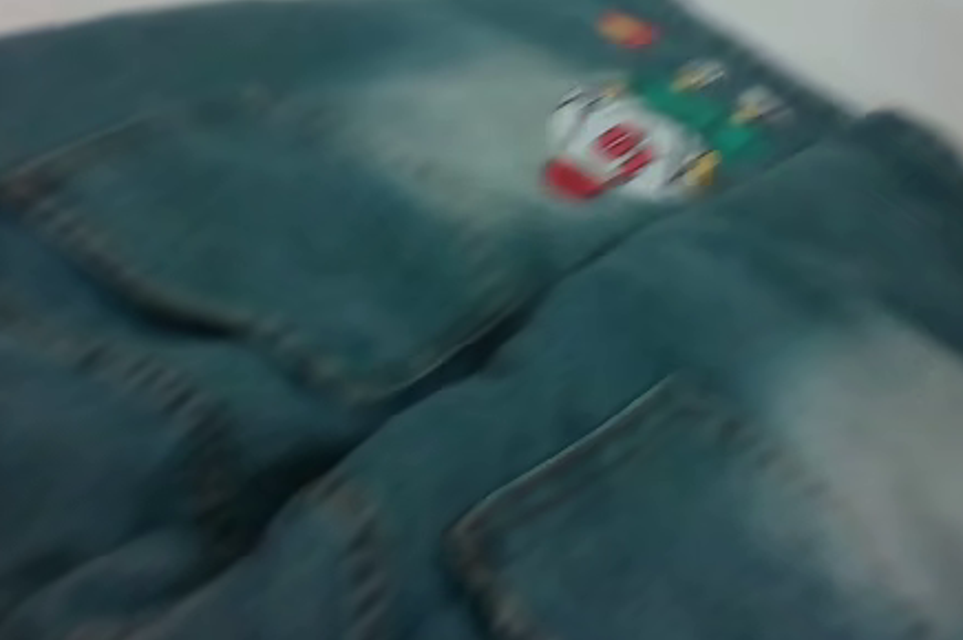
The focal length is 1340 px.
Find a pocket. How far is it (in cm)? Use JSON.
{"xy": [239, 221], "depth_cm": 37.3}
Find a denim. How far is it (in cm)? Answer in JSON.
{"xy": [255, 380], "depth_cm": 31.3}
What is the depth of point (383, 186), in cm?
41.1
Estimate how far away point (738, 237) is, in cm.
44.5
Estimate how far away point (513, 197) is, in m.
0.44
